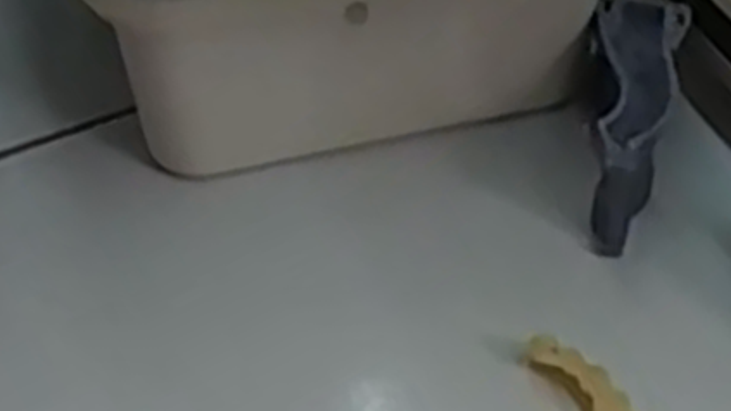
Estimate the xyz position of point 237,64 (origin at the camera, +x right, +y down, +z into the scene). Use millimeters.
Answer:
(-35, -39, 359)

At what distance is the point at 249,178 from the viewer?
39.3 cm

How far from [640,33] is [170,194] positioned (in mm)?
147

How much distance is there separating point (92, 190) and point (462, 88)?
11.5cm

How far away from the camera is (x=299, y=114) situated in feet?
1.250

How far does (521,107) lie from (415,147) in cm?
3.5

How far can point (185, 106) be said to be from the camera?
1.203ft

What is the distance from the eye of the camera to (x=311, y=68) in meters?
0.368

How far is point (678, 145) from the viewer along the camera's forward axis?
15.56 inches

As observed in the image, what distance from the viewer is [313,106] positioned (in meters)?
0.380

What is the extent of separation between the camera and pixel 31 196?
1.299 ft

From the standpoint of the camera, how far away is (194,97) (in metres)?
0.365

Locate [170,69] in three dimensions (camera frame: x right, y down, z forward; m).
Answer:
(-0.053, -0.037, 0.353)

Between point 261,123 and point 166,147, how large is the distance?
0.095 feet

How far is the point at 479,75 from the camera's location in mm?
386

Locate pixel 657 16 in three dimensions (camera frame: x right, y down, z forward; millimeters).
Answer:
(86, -56, 386)

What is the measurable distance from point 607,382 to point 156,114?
0.469ft
